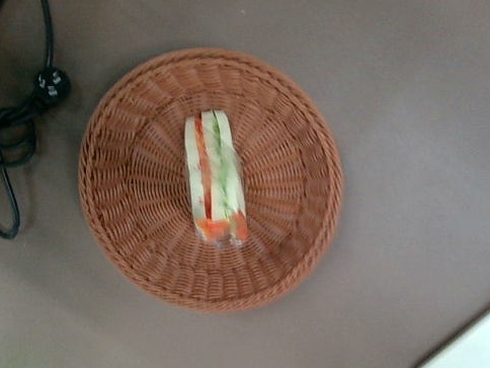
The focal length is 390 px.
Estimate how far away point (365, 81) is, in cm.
44.6
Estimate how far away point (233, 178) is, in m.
0.388
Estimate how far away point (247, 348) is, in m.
0.556
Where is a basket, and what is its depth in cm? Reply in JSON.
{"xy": [118, 237], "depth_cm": 47.0}
